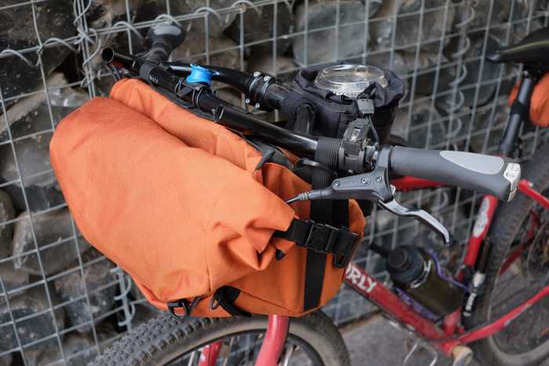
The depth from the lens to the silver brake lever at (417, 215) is 969mm.
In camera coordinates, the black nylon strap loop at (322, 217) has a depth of 1070mm.
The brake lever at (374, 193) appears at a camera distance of 984mm.
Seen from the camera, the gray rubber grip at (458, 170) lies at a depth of 970mm.
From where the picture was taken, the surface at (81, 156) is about 1122mm away.
